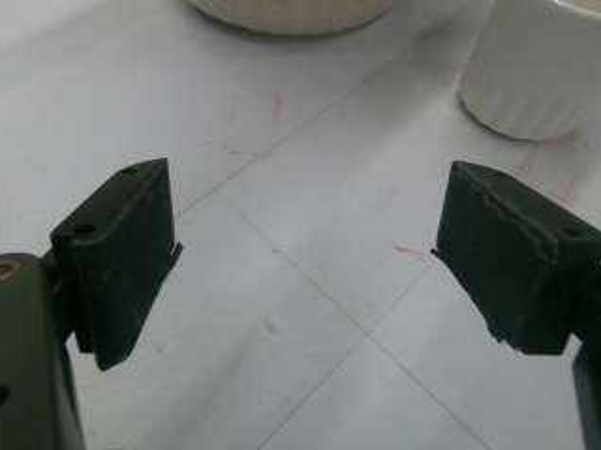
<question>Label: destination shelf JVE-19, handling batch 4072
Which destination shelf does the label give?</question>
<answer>The destination shelf is JVE-19.</answer>
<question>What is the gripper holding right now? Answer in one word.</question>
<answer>Nothing</answer>
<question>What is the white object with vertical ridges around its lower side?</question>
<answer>A ribbed white cup</answer>
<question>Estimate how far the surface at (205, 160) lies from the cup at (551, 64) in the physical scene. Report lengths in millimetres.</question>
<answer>155 millimeters</answer>
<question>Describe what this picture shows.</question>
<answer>Two black gripper jaws are open above a pale surface marked with thin crossing lines and small reddish marks, with a ribbed white container and the base of a rounded beige one at the top.</answer>
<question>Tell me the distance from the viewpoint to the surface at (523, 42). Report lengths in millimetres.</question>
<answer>173 millimeters</answer>
